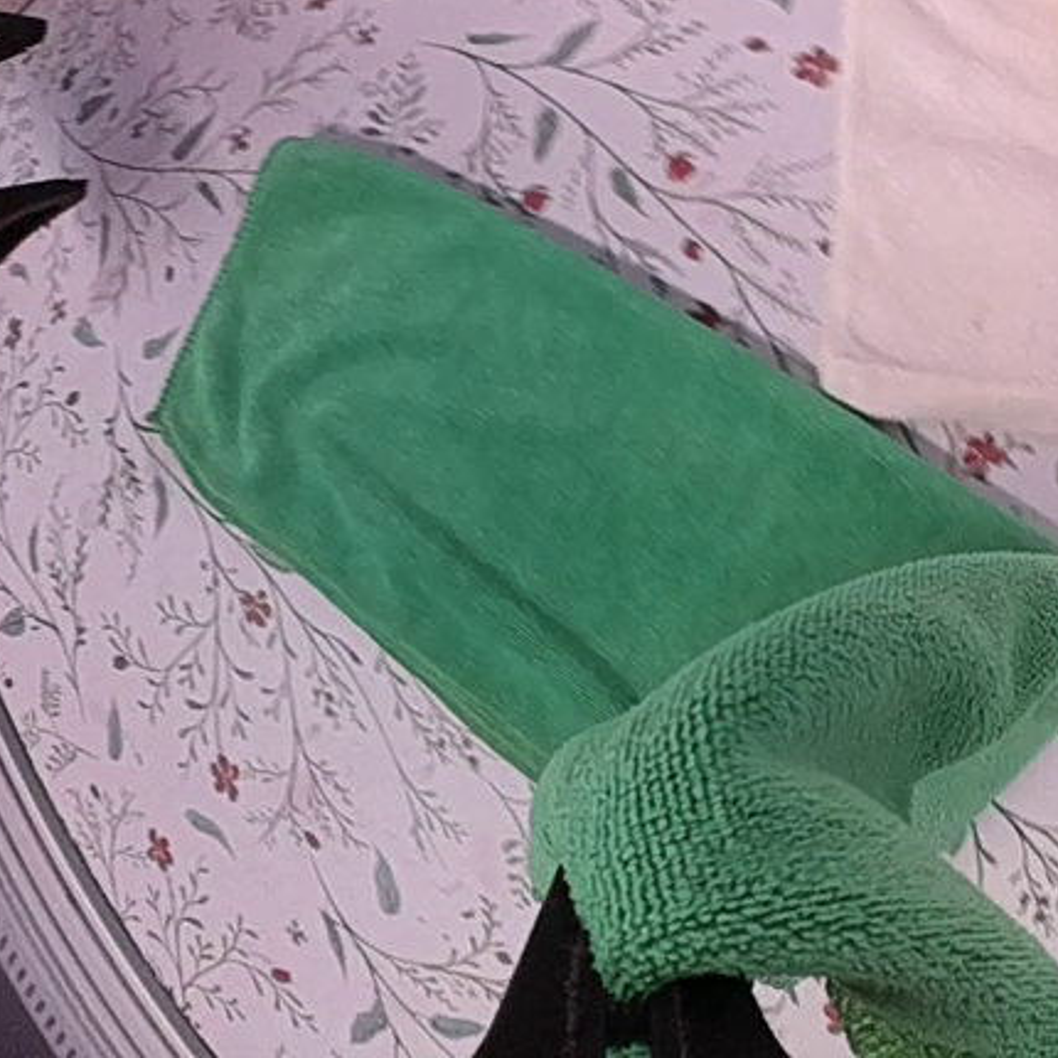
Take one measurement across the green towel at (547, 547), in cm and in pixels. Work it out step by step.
Real span ≈ 14.9 cm
Edges: (453, 710), (683, 315)
Apparent span = √((683 - 453)² + (710 - 315)²) = 457 px
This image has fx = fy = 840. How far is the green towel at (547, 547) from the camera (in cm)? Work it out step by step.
Distance = focal length · real span / apparent span = 840 · 14.9 / 457 = 27.4 cm
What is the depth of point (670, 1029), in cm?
6.0
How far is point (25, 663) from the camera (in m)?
0.347
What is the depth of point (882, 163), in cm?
24.9
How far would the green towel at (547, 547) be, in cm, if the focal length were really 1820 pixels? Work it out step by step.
Distance = focal length · real span / apparent span = 1820 · 14.9 / 457 = 59.3 cm
